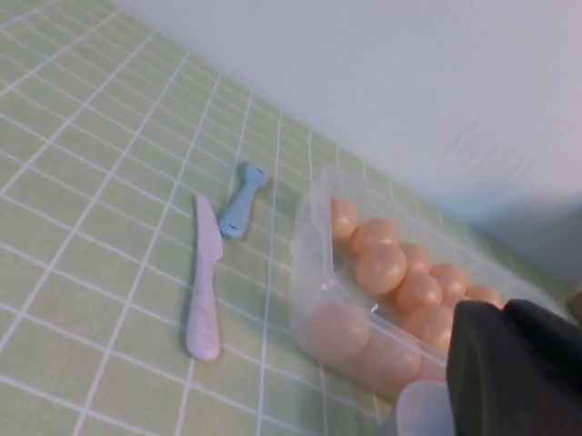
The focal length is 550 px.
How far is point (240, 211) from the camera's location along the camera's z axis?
0.463 meters

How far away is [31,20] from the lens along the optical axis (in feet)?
1.723

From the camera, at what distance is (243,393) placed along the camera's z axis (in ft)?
1.066

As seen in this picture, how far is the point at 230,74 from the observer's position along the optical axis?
721 mm

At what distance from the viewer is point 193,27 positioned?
69.1cm

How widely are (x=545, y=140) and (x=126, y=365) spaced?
684 mm

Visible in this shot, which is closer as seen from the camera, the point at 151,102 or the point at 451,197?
the point at 151,102

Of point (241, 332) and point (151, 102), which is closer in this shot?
point (241, 332)

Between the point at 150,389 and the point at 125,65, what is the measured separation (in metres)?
0.383

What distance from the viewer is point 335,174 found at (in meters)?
0.516

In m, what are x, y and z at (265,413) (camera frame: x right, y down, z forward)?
(-0.016, 0.111, 0.323)

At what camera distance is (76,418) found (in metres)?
0.258

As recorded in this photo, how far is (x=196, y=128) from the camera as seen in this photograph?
552mm

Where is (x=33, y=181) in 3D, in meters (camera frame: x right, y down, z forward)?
(-0.167, -0.028, 0.360)

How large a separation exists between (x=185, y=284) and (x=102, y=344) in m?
0.082

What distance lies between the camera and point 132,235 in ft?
1.227

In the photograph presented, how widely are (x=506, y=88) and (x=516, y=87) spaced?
1.3 centimetres

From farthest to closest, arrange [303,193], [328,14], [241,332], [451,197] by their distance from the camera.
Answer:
[451,197], [328,14], [303,193], [241,332]

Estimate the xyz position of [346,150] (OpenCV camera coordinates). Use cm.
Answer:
(7.4, -10.3, 77.0)

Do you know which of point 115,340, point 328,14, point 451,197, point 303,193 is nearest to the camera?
point 115,340

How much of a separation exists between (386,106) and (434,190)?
0.158 meters

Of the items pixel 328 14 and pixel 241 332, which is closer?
pixel 241 332
